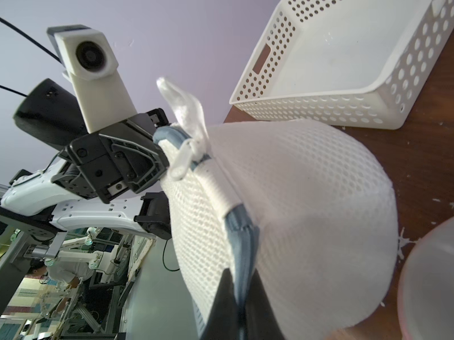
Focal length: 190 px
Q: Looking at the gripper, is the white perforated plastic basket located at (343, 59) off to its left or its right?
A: Right.
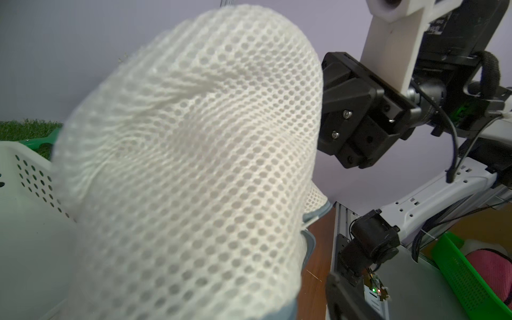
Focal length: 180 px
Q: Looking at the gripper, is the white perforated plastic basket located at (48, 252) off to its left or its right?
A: Left.
